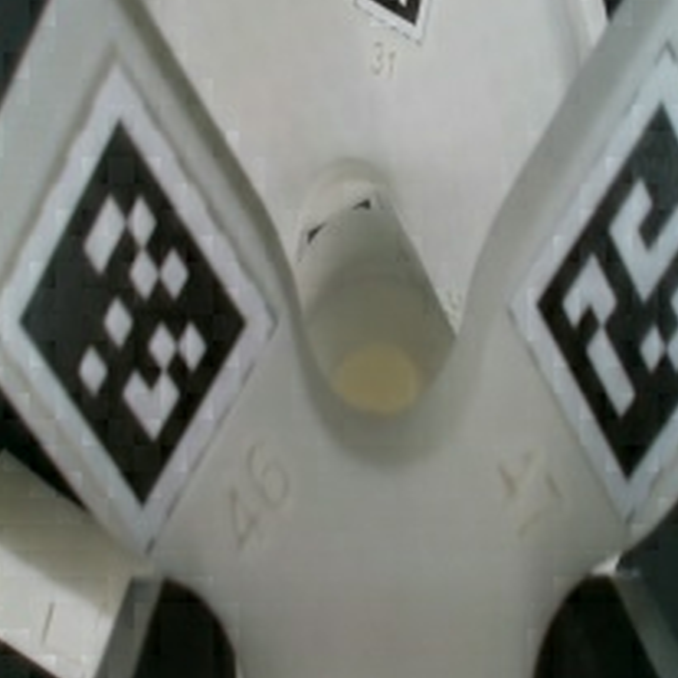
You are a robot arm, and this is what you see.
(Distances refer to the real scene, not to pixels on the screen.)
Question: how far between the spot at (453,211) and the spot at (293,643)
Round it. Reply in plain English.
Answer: Straight-line distance, the spot at (453,211) to the spot at (293,643): 15 cm.

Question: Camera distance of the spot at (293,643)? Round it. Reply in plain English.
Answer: The distance between the lens and the spot at (293,643) is 7 cm.

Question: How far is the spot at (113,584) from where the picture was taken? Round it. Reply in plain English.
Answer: Looking through the camera, the spot at (113,584) is about 19 cm away.

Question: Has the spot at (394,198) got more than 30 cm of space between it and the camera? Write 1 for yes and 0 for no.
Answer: 0

